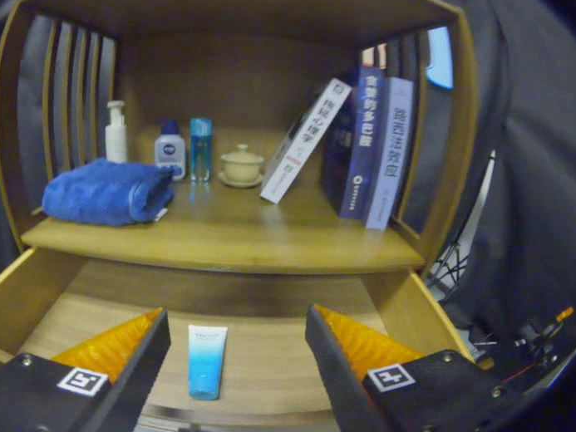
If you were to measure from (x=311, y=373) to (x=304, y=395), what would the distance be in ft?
0.11

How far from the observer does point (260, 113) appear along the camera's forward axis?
52.6 cm

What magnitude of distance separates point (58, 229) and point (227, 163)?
31.1 centimetres

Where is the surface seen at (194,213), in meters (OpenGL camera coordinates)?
(-0.133, 0.003, -0.374)

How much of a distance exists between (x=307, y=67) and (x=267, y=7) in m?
0.21

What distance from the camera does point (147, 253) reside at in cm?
26.3

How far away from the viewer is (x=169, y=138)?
454 mm

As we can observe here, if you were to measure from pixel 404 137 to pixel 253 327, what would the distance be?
0.35m

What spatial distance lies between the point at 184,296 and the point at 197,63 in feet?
1.65

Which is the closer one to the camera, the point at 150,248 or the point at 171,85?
the point at 150,248

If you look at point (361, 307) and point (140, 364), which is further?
point (361, 307)

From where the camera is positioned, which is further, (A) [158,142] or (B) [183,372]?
(A) [158,142]

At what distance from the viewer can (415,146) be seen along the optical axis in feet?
1.14

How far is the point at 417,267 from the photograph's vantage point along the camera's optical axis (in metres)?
0.32

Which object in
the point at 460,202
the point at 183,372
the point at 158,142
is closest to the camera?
the point at 183,372

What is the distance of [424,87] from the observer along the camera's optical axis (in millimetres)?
313

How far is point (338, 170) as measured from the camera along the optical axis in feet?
1.46

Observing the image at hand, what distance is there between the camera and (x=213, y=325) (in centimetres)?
30.1

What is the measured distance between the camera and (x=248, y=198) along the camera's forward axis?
46.0cm

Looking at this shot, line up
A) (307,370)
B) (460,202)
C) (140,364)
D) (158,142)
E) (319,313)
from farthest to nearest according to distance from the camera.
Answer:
1. (460,202)
2. (158,142)
3. (307,370)
4. (319,313)
5. (140,364)

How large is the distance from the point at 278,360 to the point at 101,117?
21.84 inches

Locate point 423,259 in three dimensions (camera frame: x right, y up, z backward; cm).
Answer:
(18.0, -6.5, -32.2)

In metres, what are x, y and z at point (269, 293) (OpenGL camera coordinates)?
(-0.023, -0.128, -0.375)
